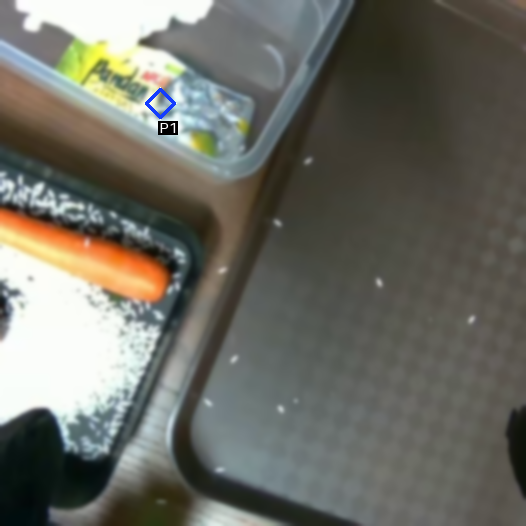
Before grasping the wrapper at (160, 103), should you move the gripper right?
no

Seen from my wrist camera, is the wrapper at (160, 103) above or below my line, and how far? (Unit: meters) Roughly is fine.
up by 0.03 meters

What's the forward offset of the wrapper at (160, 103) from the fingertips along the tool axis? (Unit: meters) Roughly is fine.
0.25 meters

